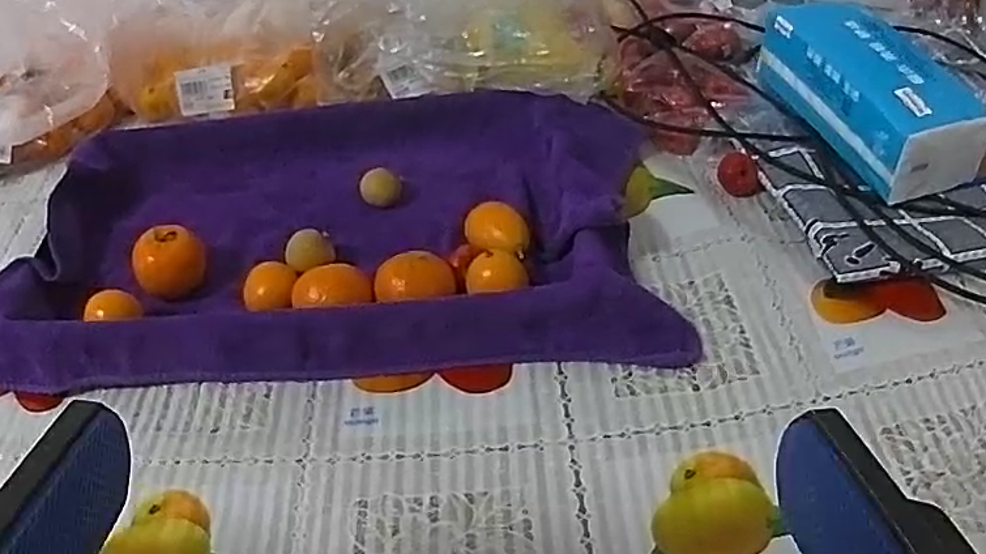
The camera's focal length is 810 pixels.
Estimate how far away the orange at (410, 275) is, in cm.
41.5
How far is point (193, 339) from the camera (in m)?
0.389
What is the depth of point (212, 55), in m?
0.601
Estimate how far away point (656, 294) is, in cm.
39.1
